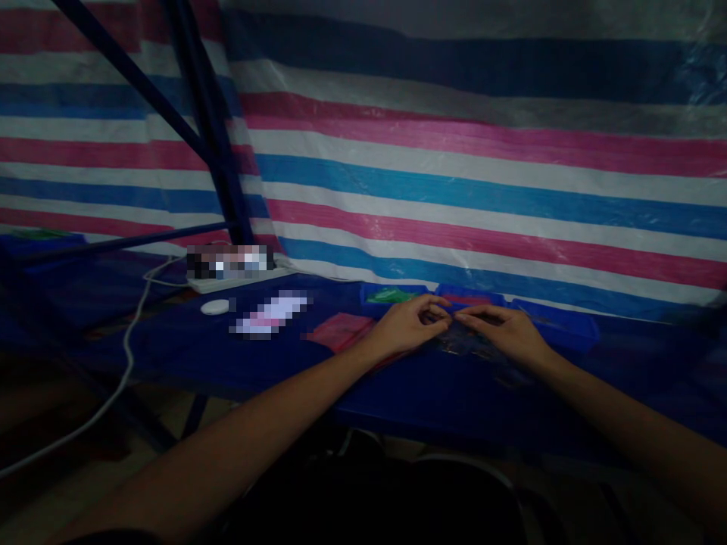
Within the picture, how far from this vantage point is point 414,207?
0.558 meters

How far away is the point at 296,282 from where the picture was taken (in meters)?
0.762

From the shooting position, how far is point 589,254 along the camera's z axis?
1.585 ft

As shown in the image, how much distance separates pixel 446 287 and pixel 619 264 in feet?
1.270

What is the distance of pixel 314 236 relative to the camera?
2.271 feet

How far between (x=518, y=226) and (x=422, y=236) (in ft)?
0.717

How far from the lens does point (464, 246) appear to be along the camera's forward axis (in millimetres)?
568

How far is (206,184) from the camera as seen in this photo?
0.677 metres

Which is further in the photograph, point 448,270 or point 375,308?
point 448,270

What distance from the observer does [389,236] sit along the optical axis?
1.949 ft

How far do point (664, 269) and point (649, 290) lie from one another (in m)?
0.067

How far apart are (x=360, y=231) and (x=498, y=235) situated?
0.324 m

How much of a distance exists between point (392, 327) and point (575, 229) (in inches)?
19.71

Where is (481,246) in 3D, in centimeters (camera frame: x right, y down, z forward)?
(28.2, -8.2, 55.8)

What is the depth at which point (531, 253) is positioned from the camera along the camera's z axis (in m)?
0.530

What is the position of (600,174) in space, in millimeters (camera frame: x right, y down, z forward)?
(469, -259, 429)

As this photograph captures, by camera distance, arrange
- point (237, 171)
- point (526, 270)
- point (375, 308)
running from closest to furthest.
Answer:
point (375, 308), point (526, 270), point (237, 171)

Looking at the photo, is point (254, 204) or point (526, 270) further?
point (254, 204)

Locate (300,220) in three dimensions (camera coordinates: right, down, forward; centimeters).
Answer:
(-16.0, -18.0, 67.5)

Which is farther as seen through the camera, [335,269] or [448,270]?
[335,269]

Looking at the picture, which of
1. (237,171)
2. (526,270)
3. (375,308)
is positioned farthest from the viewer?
(237,171)

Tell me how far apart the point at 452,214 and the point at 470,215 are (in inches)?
1.66

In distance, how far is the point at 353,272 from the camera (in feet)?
2.288
